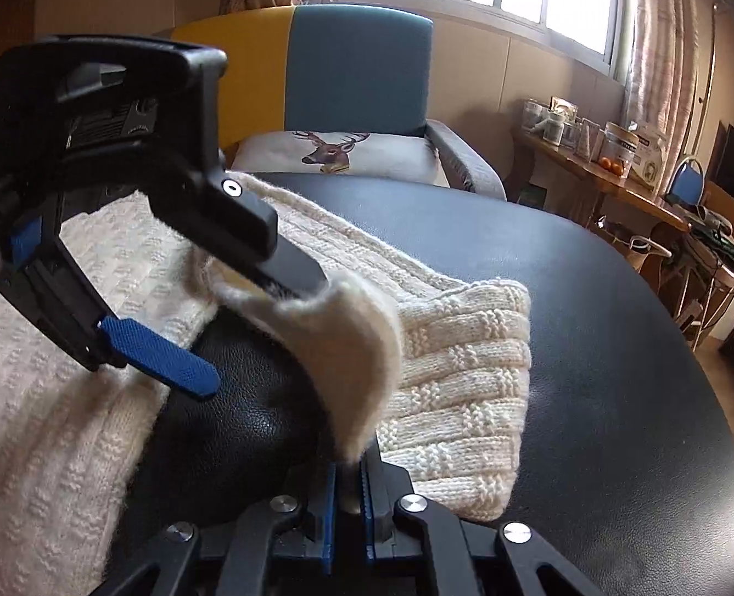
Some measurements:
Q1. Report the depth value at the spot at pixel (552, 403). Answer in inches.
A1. Around 6.6in.

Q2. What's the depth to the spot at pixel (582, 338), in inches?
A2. Roughly 8.4in.

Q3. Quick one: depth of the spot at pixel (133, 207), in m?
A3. 0.285m or so.

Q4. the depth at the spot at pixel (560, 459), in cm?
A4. About 14.0cm.

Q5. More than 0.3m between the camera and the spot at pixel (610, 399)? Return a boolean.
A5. False

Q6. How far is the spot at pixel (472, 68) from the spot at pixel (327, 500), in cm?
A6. My estimate is 129.7cm.

